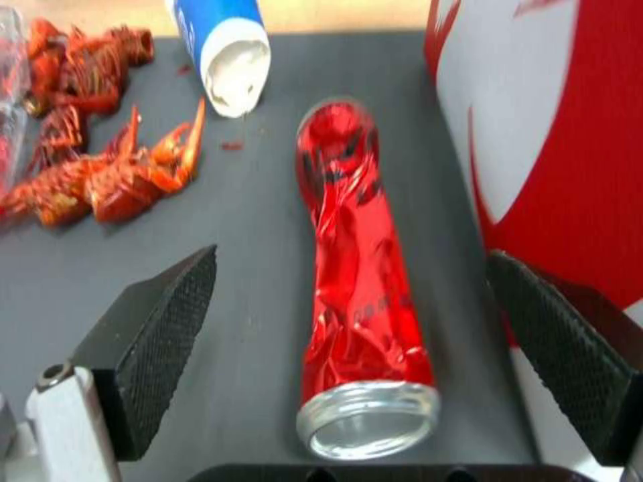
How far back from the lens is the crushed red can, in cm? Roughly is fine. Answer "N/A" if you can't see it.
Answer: 13 centimeters
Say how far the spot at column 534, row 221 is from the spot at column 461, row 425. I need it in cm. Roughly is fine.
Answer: 7 centimeters
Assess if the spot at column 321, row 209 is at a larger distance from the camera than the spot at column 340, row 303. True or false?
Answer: True
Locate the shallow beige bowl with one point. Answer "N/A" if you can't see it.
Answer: N/A
